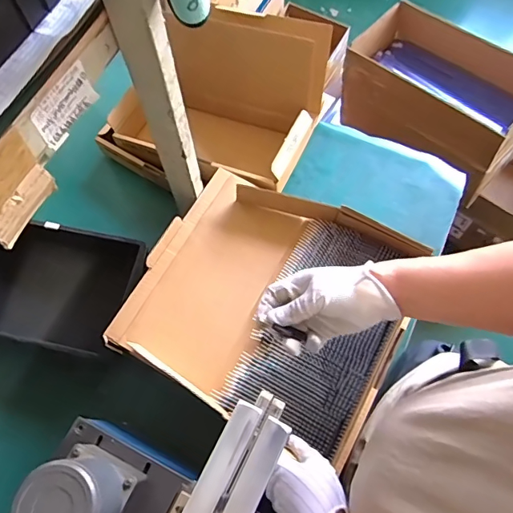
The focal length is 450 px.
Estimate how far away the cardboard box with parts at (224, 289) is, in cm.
65.3
